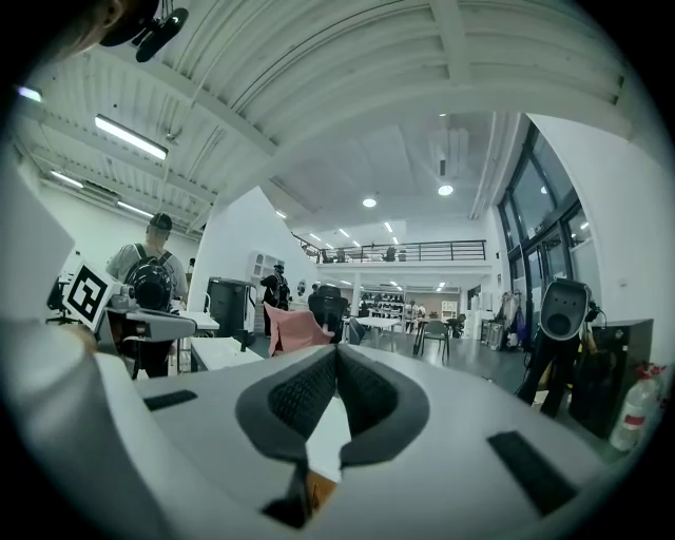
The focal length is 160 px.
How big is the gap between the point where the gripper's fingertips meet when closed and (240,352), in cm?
133.7

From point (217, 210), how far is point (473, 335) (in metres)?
7.75

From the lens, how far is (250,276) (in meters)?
3.37

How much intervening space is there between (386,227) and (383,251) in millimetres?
1427

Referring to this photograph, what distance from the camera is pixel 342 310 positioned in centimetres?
205.4

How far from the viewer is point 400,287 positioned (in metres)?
6.67

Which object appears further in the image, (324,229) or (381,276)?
(324,229)

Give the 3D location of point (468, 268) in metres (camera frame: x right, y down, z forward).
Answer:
(4.591, 0.018, 4.656)

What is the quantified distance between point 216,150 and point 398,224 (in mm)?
7277

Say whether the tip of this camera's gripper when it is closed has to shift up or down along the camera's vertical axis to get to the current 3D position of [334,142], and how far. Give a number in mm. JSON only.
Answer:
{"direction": "up", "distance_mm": 1153}

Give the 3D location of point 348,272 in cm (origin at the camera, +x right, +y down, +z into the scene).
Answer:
(47.4, 20.9, 696.4)

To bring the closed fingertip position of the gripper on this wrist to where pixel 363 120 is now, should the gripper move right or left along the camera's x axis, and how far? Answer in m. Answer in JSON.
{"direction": "right", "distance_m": 0.202}

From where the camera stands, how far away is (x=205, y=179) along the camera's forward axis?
6.523 feet

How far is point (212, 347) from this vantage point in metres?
0.99

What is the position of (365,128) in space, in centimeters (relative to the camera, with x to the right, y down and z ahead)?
(22.0, -111.2, 101.4)

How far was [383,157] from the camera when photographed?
177.99 inches

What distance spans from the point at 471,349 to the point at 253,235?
19.758 ft

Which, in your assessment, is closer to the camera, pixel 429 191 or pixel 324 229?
pixel 429 191

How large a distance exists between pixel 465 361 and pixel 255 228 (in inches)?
210.58

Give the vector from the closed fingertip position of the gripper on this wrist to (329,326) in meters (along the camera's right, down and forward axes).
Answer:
(-0.103, 0.730, 1.942)

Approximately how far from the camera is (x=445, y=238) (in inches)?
215.12

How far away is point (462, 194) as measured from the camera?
4585mm

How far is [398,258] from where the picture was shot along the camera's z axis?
661.2 centimetres

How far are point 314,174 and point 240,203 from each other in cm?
361.7

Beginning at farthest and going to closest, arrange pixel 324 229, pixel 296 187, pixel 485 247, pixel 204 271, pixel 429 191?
pixel 324 229
pixel 296 187
pixel 429 191
pixel 485 247
pixel 204 271

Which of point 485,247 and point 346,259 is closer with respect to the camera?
point 485,247

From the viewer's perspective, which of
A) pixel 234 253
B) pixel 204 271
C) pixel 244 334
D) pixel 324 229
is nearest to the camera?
pixel 244 334
